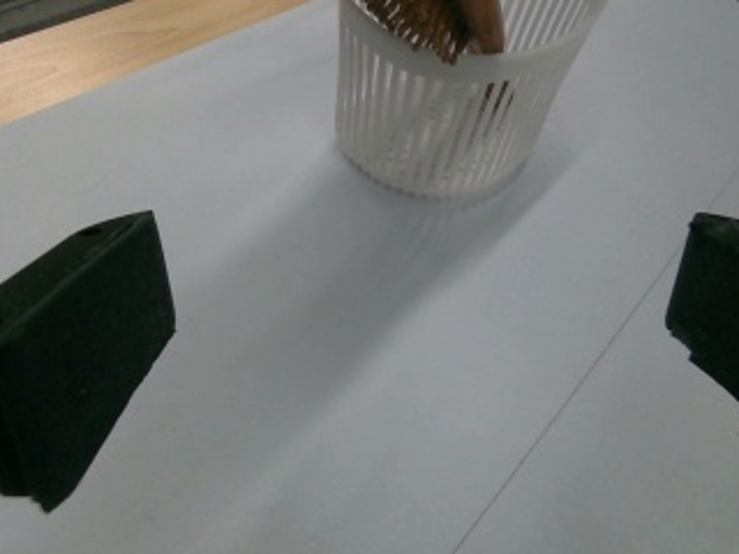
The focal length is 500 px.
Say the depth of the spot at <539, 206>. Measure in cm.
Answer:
28.0 cm
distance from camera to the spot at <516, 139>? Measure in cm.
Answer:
24.9 cm
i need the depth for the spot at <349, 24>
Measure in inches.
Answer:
8.4 in
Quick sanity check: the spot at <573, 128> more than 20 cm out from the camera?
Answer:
yes
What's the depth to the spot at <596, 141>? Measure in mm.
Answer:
318 mm
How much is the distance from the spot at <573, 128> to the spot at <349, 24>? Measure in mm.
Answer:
180 mm
